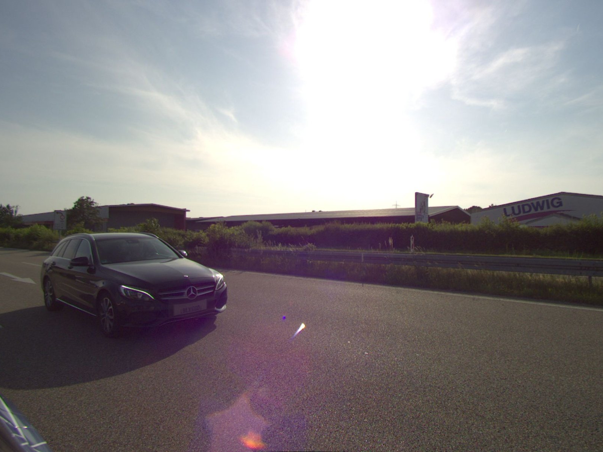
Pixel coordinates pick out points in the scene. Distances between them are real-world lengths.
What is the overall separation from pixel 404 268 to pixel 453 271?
1.30m

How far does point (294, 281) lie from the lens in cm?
1065

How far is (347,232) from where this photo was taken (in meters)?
38.6

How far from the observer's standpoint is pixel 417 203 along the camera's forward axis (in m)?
44.0

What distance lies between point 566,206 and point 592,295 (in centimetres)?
4349

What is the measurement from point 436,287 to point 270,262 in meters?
6.93

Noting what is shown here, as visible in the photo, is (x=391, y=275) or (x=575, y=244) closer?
(x=391, y=275)

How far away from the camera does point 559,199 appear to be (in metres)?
43.4

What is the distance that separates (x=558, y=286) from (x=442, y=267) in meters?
2.56

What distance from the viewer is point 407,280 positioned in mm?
9894

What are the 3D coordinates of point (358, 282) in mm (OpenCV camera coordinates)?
(1569, 1504, 10290)

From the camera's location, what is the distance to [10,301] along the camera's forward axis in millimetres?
8345

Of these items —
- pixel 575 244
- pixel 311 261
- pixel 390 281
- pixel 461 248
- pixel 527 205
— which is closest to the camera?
pixel 390 281

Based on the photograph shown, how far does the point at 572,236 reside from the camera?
25.5 metres

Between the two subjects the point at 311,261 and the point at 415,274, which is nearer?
the point at 415,274

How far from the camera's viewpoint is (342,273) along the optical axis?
1143 centimetres

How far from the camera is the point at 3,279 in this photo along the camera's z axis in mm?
12590

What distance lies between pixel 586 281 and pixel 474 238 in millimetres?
23503

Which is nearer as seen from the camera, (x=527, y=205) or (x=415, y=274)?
(x=415, y=274)

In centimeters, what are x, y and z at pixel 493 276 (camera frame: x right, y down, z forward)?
(468, 120, 911)

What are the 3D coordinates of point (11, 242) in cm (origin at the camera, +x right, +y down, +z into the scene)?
(-3293, 177, 4325)

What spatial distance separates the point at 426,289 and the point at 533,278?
8.44ft

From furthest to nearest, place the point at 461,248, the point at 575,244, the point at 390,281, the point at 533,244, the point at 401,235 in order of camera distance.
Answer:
1. the point at 401,235
2. the point at 461,248
3. the point at 533,244
4. the point at 575,244
5. the point at 390,281
